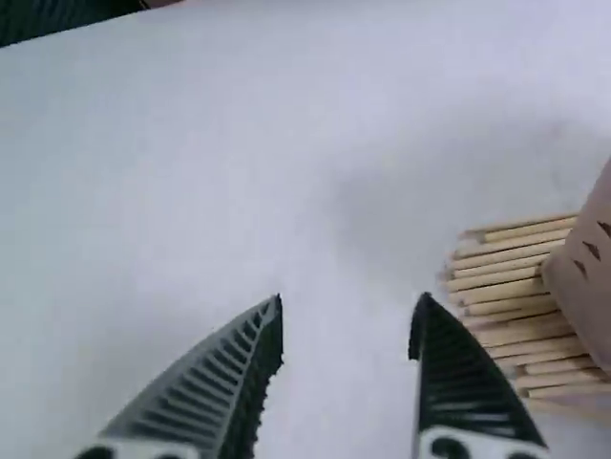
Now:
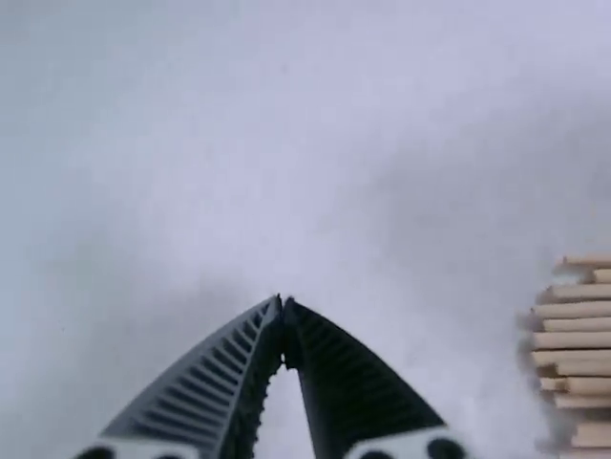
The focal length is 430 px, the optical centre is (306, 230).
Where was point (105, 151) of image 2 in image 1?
[136, 198]
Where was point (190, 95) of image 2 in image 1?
[193, 149]
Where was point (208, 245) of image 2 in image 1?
[220, 254]
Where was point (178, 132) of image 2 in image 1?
[188, 177]
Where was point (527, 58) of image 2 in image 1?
[433, 93]
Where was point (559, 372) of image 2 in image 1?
[465, 303]
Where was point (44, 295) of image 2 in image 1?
[105, 307]
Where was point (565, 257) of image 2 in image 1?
[466, 228]
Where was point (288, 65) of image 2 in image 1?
[263, 119]
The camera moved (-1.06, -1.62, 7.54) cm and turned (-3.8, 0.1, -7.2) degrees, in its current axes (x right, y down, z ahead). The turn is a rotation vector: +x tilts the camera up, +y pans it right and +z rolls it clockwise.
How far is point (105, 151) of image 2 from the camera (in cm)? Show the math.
Same point in image 1: (136, 198)
Lens distortion: small
Without the rotation = (136, 198) rotated by (3.8, -0.1, 7.2) degrees = (141, 148)
Shift in x = 141 - 105 = 36 px
Pixels from centre = 141 - 306 = -165 px
Depth = (focal length * move right - pixels from centre * move ahead) / shift = (430 * (-1.06) - (-165) * 7.54) / 36 = (-455.8 - (-1244.1)) / 36 = 788.3 / 36 = 21.9 cm
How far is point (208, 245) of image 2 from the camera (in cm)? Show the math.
Same point in image 1: (220, 254)
Lens distortion: small
Without the rotation = (220, 254) rotated by (3.8, -0.1, 7.2) degrees = (219, 215)
Shift in y = 215 - 245 = -30 px
Pixels from centre = 215 - 230 = -15 px
Depth = (focal length * move down - pixels from centre * move ahead) / shift = (430 * (-1.62) - (-15) * 7.54) / (-30) = (-696.6 - (-113.1)) / (-30) = -583.5 / (-30) = 19.4 cm
